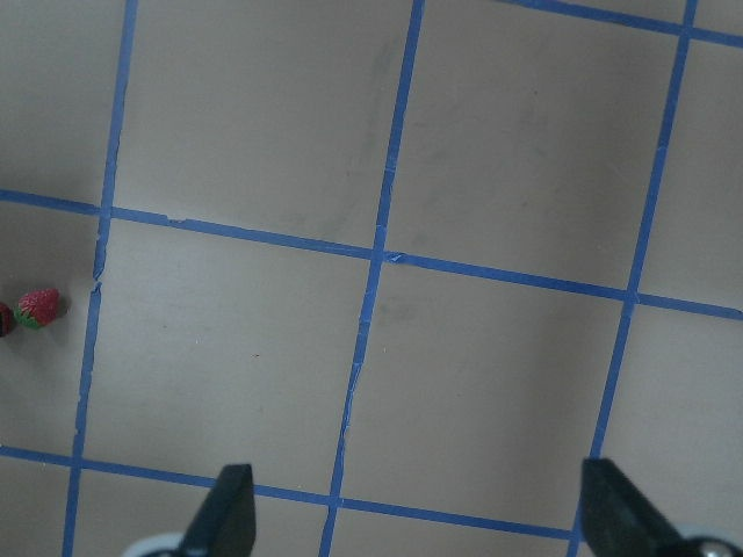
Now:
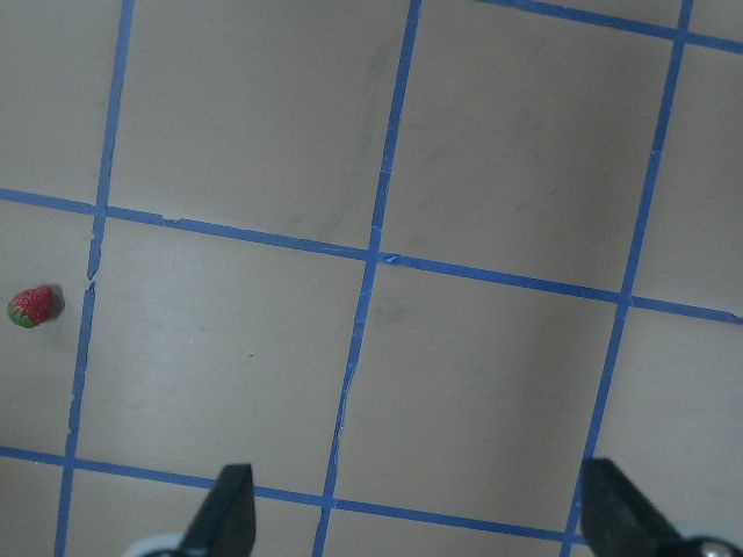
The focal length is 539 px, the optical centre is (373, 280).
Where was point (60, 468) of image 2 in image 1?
[68, 468]
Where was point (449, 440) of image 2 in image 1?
[456, 439]
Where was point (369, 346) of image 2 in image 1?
[375, 345]
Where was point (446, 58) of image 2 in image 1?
[450, 56]
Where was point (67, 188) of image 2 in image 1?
[73, 189]
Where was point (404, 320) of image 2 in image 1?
[409, 319]
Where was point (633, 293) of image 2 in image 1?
[639, 290]
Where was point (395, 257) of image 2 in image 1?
[400, 255]
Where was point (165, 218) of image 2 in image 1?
[170, 219]
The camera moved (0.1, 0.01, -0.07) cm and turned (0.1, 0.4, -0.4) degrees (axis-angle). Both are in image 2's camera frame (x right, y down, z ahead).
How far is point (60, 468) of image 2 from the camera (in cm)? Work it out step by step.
In image 1: (68, 468)
Lens distortion: small
Corrected for the turn = (68, 468) rotated by (-0.1, -0.4, 0.4) degrees = (62, 468)
Disparity in x = 62 − 60 = 2 px, too small to triangulate
Estimated depth ≈ 49.3 cm
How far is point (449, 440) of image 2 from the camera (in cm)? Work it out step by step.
In image 1: (456, 439)
Lens distortion: small
Corrected for the turn = (456, 439) rotated by (-0.1, -0.4, 0.4) degrees = (451, 440)
Disparity in x = 451 − 449 = 2 px, too small to triangulate
Estimated depth ≈ 50.6 cm
